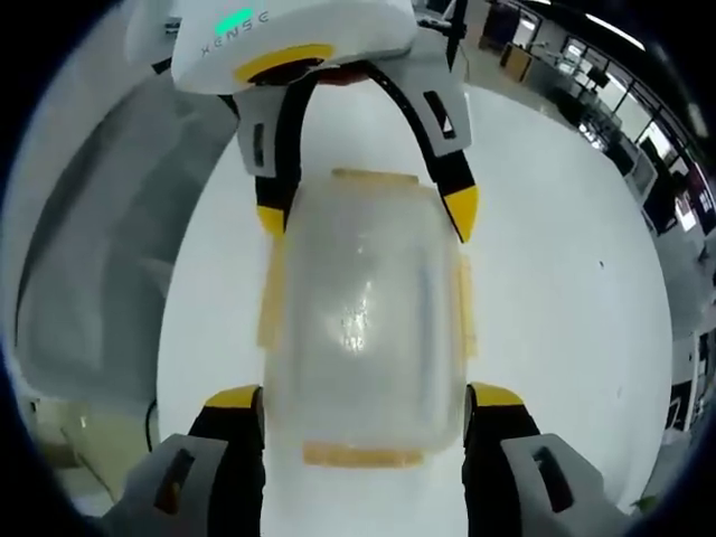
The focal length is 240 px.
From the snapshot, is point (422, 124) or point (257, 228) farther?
point (257, 228)

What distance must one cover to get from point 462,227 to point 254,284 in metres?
0.176

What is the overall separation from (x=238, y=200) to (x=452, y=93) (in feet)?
0.779

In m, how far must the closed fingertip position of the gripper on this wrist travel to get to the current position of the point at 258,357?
0.111

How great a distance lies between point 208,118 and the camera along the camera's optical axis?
0.244m

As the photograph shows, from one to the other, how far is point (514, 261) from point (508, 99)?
1.796 ft

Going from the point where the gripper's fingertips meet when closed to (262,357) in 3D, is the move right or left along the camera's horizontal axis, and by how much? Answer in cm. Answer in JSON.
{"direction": "left", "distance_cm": 9.5}

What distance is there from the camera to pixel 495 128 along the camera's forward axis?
32.7 cm

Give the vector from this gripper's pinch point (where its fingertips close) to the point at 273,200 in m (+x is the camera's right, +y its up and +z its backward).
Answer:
(-0.067, 0.102, -0.009)

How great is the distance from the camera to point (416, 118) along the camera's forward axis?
89mm

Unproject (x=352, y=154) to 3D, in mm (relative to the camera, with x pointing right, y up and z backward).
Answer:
(-11, 146, -263)

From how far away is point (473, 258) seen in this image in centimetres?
22.1

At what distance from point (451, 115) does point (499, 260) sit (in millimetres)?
183

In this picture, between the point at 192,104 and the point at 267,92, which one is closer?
the point at 267,92

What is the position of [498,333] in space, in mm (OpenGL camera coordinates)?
(130, -57, -194)

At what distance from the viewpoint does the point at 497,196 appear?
0.257m

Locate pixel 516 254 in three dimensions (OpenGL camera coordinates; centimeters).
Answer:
(17.5, 2.3, -22.7)

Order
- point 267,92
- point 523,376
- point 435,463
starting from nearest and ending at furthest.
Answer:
point 267,92, point 435,463, point 523,376

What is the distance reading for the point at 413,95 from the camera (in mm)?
80

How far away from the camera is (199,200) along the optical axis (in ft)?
0.763

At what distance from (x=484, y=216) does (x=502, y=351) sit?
0.151 m

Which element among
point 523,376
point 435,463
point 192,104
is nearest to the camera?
point 435,463

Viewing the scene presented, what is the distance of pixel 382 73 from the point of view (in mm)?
75

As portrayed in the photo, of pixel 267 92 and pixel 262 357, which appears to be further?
pixel 262 357

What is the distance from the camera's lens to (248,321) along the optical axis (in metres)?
0.188

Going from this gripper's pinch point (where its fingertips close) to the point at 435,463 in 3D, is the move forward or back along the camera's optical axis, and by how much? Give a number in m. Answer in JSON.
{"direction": "forward", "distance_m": 0.023}

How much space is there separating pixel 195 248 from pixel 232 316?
0.306 ft
